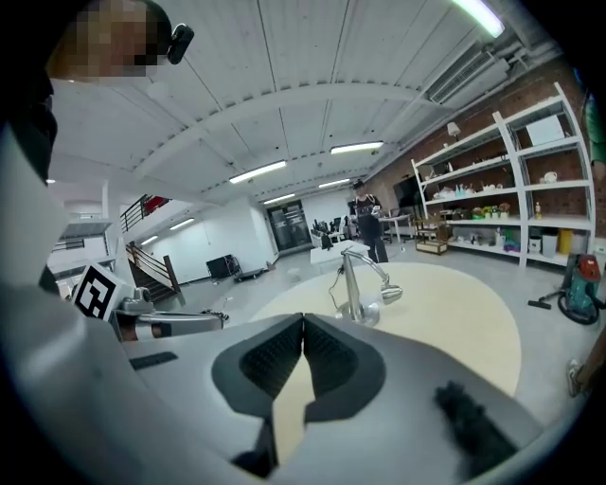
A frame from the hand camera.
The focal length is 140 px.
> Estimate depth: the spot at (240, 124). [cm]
The spot at (240, 124) sits 169.1 centimetres from the camera.
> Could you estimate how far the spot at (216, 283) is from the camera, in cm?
The camera is separated from the spot at (216, 283) by 378.9 centimetres.
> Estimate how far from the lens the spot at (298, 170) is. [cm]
In camera coordinates, the spot at (298, 170) has a depth of 420.0 centimetres.
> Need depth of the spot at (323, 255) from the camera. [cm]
The estimated depth of the spot at (323, 255) from the camera is 163.2 centimetres.
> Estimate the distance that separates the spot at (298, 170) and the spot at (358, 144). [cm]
The distance from the spot at (298, 170) to the spot at (358, 144) is 212.2 centimetres.
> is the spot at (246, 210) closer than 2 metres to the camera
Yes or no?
No.
